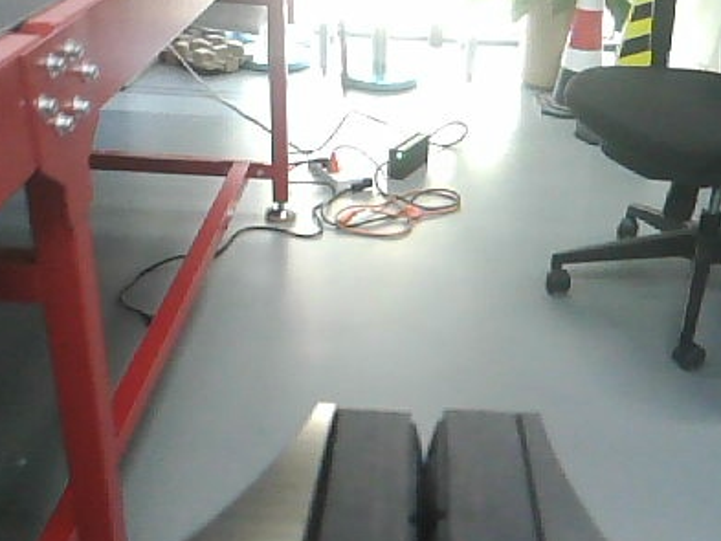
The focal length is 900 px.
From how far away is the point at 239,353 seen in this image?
5.817ft

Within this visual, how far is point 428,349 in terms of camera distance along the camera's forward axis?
1786mm

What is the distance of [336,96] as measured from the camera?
10.828 ft

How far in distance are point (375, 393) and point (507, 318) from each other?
1.308ft

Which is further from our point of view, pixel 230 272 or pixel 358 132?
pixel 358 132

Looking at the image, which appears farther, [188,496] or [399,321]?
[399,321]

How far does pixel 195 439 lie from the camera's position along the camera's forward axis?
1.527 m

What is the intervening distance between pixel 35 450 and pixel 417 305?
826mm

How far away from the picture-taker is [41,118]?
0.734 meters

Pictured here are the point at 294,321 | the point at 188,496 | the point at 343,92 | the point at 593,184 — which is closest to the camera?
the point at 188,496

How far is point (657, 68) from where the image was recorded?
1952 mm

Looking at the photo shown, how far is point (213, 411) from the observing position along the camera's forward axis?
5.247ft

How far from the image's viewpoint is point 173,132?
2.882 meters

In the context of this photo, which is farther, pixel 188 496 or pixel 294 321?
pixel 294 321

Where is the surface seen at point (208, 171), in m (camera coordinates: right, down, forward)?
(-0.369, -0.241, 2.231)

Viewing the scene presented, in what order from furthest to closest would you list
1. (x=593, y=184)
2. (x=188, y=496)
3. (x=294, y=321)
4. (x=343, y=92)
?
(x=343, y=92) > (x=593, y=184) > (x=294, y=321) > (x=188, y=496)

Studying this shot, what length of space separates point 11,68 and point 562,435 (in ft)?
3.761

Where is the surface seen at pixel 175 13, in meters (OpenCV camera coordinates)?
(-0.207, -0.288, 1.037)

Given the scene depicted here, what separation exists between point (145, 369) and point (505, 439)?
141.3 centimetres

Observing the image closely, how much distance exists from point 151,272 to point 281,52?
0.596m

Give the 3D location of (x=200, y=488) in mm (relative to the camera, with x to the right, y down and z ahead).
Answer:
(-245, 337, 1414)

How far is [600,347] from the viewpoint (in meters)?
1.800
